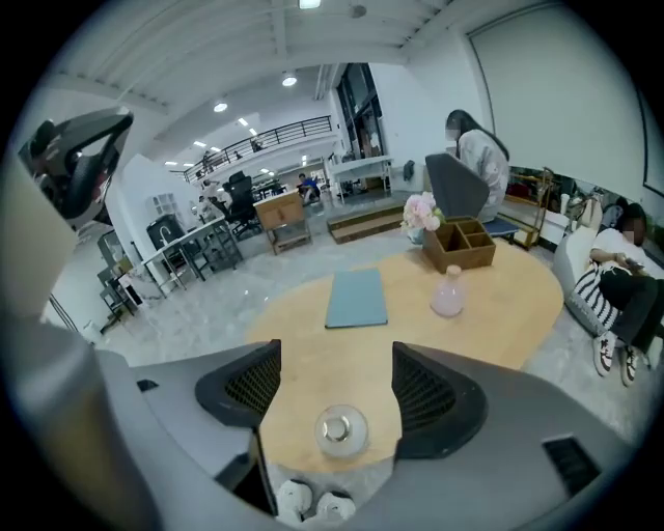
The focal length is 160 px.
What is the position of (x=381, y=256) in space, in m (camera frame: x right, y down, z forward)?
(0.469, -0.093, 1.507)

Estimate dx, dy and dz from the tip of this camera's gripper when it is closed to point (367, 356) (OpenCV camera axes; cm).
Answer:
(7.4, 12.5, 17.4)

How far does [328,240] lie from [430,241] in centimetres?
179.5

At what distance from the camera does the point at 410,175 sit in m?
2.416

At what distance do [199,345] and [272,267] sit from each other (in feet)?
3.965

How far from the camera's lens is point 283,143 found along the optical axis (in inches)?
229.55

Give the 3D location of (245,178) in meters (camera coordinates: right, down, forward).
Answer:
(-1.640, -1.618, 2.443)

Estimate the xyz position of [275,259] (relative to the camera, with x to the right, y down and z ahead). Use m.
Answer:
(-0.817, -0.088, 2.099)

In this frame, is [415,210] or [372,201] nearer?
[415,210]

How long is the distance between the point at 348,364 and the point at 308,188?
4626 millimetres

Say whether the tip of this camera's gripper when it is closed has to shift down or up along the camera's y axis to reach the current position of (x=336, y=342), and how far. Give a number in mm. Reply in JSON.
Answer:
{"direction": "down", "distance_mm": 116}

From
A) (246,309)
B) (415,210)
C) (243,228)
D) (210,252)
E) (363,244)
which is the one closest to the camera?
(415,210)

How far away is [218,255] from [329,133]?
23.872 ft

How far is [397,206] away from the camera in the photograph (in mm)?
2189

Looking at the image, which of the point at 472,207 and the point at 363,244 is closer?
the point at 472,207

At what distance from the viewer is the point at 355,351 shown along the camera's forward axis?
296 millimetres

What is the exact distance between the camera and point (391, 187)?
313.4 centimetres

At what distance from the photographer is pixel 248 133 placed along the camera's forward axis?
504.0 cm

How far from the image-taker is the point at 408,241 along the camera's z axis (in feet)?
5.333

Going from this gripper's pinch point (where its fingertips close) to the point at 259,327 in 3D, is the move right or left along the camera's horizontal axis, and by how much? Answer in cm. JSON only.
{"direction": "left", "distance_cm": 20.9}

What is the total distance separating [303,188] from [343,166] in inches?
76.28

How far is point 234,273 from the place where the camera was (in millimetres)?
2113

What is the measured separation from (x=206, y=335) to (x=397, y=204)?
2.940 m

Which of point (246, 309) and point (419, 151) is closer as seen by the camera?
point (246, 309)

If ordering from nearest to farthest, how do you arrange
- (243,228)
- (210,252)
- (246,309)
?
(246,309) < (210,252) < (243,228)

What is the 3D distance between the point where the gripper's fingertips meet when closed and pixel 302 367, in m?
0.247

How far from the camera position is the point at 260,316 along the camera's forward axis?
0.449 meters
